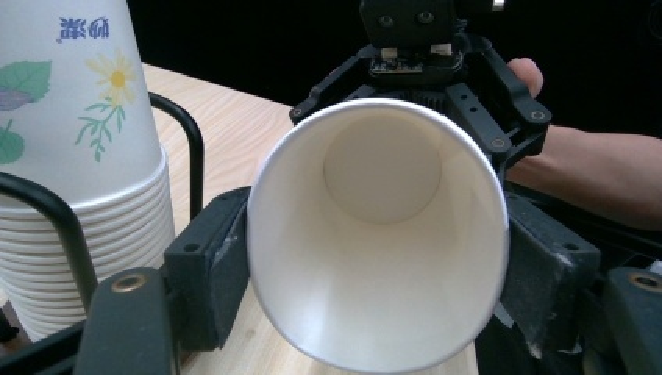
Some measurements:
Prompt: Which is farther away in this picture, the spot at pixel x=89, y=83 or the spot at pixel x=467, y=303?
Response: the spot at pixel x=89, y=83

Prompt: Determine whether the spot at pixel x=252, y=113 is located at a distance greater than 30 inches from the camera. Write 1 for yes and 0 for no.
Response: 0

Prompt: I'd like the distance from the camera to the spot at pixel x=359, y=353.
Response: 3.6 inches

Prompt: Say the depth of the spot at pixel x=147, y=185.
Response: 5.5 inches

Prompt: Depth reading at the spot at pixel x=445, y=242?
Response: 3.9 inches

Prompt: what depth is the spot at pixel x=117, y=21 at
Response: 4.4 inches

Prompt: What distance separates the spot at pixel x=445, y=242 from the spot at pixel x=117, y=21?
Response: 5.0 inches

